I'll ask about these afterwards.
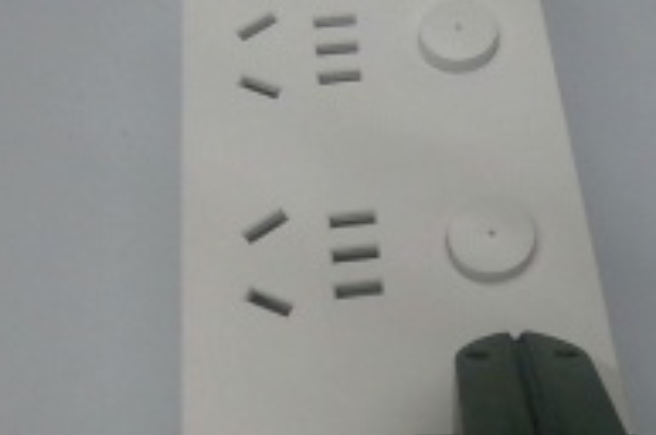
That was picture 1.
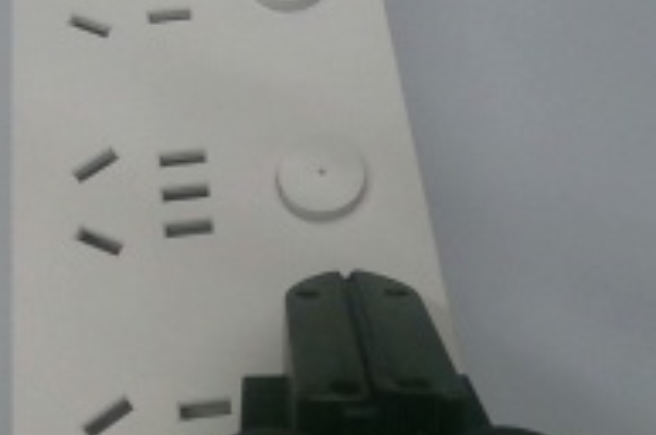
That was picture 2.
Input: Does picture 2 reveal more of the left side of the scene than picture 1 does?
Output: No
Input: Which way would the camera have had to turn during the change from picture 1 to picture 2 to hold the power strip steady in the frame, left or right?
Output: Left
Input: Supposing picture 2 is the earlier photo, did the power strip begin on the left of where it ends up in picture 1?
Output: Yes
